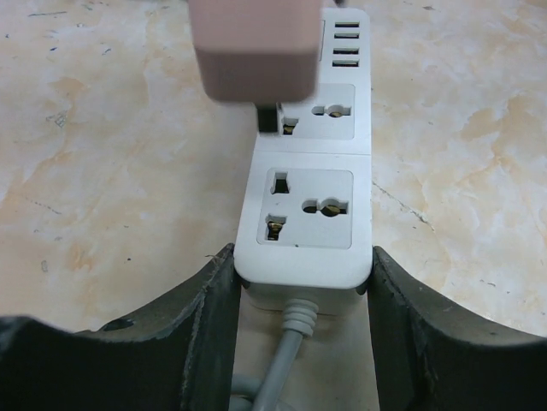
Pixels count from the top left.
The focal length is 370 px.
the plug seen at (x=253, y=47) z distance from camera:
2.8 inches
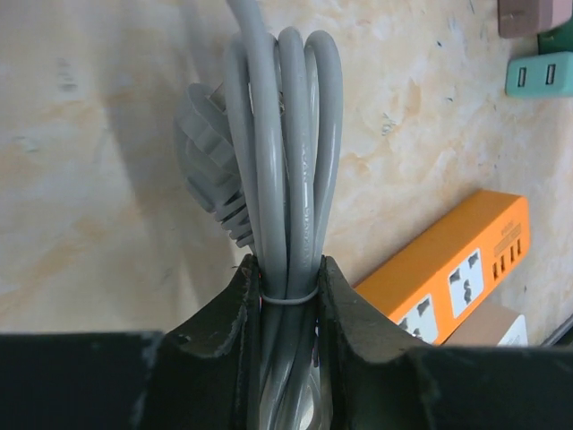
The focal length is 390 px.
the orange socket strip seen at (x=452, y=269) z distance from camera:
8.6 inches
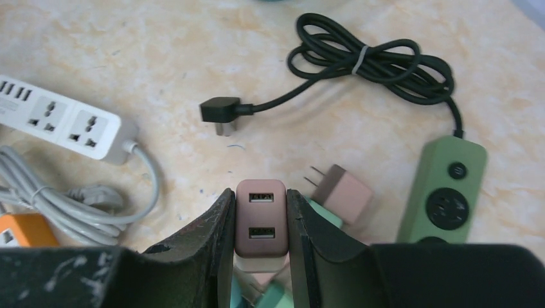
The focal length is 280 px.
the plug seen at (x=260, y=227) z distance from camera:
4.9 inches
